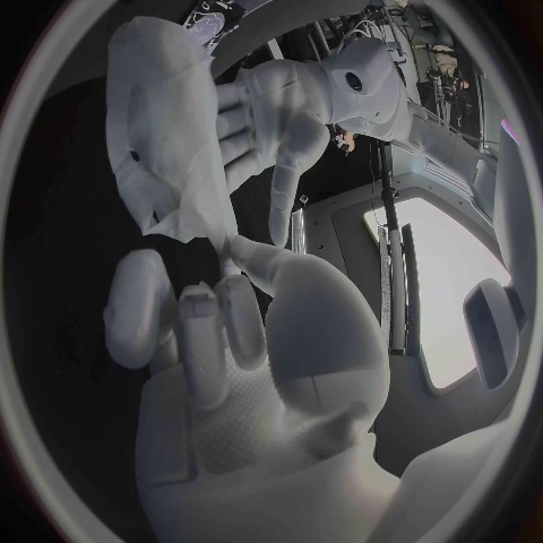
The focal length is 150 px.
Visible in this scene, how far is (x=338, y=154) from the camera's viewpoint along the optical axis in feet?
7.09

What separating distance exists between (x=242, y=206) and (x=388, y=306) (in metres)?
0.99

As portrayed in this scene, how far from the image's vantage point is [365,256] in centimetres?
164.0

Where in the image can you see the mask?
[170,126]

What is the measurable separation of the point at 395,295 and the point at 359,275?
1301 mm

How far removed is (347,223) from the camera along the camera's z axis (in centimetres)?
205.7

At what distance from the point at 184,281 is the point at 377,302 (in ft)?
5.37

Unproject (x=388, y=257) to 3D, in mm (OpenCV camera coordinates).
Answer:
(433, -39, 442)

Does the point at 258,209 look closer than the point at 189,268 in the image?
No

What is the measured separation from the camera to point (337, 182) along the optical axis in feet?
8.08

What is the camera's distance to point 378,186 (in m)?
2.20

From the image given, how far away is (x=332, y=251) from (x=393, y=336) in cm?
162.6

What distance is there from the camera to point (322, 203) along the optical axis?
101.00 inches

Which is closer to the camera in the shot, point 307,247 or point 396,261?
point 396,261

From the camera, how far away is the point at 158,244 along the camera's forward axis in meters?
0.45

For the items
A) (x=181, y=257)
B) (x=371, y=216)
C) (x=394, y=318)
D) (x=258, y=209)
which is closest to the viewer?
(x=394, y=318)

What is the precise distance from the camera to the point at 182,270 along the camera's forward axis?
0.54 m

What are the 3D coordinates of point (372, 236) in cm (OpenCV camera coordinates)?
(141.6, -36.7, 173.8)
